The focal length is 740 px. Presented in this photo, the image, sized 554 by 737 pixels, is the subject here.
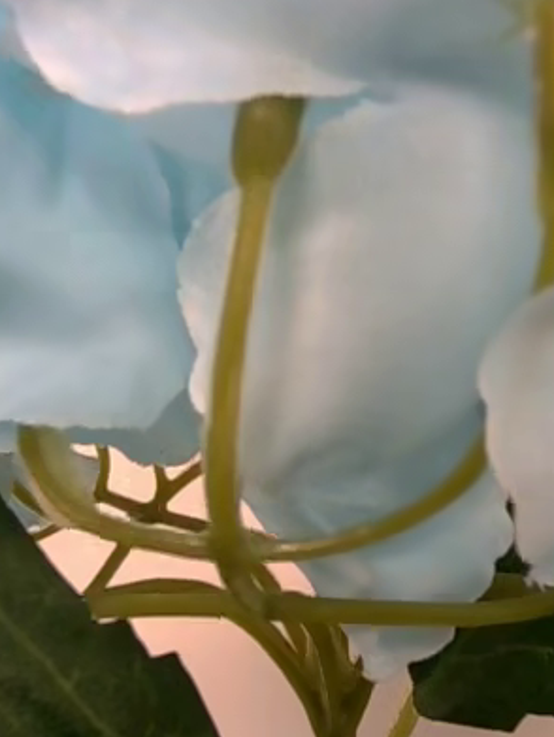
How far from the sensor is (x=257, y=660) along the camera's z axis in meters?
0.374

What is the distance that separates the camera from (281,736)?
37.0 cm

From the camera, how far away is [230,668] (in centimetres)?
37.3

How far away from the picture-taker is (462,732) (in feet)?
1.221

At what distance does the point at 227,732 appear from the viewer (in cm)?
37.0

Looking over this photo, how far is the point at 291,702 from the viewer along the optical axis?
37.3cm
